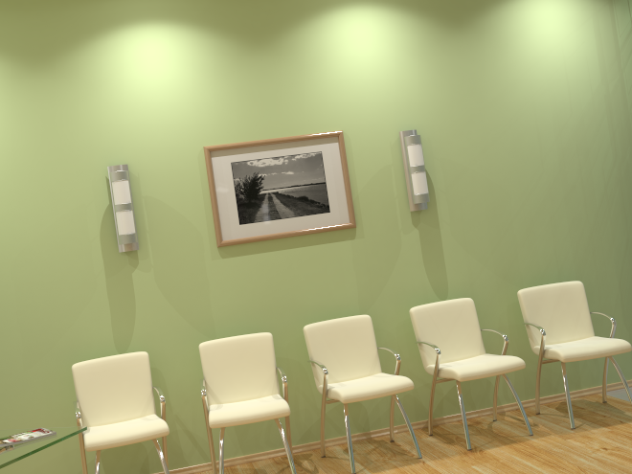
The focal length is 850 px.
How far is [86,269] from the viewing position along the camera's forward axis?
5.61 m

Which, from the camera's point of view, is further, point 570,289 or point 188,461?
point 570,289

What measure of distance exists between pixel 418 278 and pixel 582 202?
1.42 metres

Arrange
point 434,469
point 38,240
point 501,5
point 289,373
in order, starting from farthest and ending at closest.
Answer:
point 501,5 > point 289,373 > point 38,240 > point 434,469

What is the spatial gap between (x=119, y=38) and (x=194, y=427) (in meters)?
2.68

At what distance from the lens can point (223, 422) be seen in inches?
198

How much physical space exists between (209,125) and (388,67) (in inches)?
54.2

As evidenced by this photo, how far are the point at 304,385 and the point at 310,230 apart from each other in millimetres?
1078

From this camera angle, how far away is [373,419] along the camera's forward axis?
6.05m

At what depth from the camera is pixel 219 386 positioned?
5.54m

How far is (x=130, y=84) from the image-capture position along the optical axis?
18.7 ft

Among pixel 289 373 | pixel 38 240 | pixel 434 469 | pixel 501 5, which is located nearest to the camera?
pixel 434 469

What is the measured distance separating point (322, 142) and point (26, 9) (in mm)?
2189

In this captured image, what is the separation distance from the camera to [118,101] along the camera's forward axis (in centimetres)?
567

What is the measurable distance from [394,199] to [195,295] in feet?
5.14

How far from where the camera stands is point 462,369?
5.47 m

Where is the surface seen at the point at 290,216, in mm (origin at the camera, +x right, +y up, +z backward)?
(-178, 141, -5934)

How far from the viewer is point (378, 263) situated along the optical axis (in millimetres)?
6079

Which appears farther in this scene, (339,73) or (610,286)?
(610,286)

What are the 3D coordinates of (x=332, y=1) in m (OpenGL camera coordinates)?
(0.12, 1.69, -6.03)

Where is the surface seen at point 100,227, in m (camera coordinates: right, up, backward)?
(-1.44, 0.06, -5.63)

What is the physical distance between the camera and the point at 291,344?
19.4 feet

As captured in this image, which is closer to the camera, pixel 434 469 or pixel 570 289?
pixel 434 469
